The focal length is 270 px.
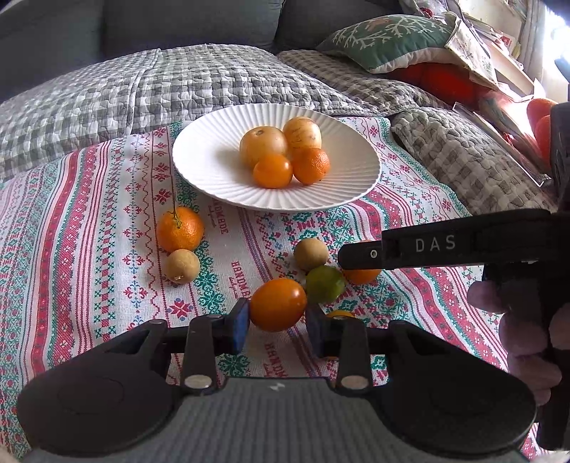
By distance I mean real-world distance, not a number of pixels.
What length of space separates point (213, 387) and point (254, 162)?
230 mm

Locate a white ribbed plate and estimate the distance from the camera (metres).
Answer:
(207, 160), 0.251 metres

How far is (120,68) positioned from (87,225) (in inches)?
19.05

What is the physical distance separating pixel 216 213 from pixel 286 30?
79.8 cm

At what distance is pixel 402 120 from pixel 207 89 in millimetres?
310

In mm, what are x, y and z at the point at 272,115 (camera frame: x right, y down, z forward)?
(-6, -167, 317)

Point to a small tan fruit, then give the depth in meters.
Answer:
[182, 266], 0.176 meters

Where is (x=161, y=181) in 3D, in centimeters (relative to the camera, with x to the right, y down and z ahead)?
(-11.4, -6.1, 24.0)

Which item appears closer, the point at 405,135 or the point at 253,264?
the point at 253,264

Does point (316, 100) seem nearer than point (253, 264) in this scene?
No

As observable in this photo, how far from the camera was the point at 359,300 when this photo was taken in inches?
7.64

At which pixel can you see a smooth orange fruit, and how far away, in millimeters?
[277, 305], 146 millimeters

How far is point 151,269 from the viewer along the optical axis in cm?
18.9

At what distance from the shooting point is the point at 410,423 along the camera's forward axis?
0.04m

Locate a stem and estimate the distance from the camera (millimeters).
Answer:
(180, 229), 187 millimeters

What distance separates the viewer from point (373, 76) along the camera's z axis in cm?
47.5

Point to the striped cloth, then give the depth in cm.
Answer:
[89,249], 18.7 cm

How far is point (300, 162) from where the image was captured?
243 millimetres

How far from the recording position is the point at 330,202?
0.20 meters

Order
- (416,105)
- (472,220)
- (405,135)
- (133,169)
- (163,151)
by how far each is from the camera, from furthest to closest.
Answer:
1. (416,105)
2. (405,135)
3. (163,151)
4. (133,169)
5. (472,220)

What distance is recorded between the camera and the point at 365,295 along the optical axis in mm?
197

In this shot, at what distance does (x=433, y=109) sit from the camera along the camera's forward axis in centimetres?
38.0

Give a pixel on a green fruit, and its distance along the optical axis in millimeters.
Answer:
(325, 284), 179 millimeters
